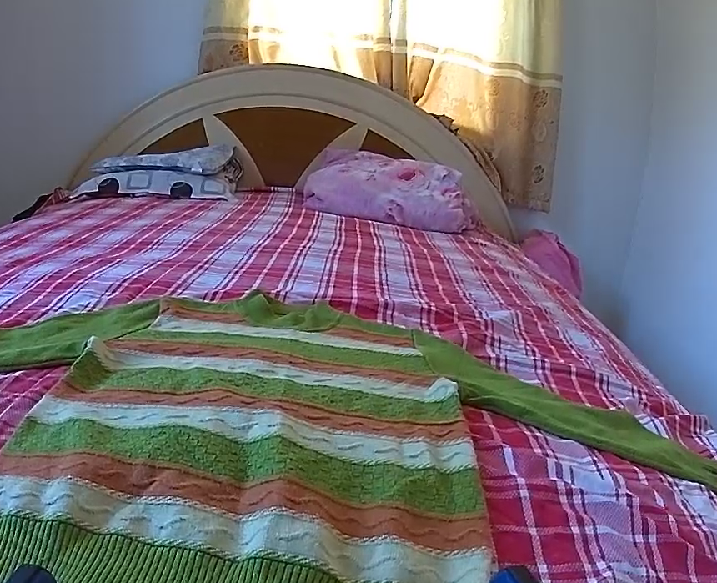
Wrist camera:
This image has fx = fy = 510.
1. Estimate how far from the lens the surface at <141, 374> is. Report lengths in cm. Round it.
about 49cm
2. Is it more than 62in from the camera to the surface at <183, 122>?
yep
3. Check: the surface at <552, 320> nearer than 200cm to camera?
yep
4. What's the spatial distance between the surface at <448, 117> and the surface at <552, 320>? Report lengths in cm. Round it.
about 134cm
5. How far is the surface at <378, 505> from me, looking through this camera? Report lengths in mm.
about 347mm
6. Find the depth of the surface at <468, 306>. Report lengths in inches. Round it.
about 35in
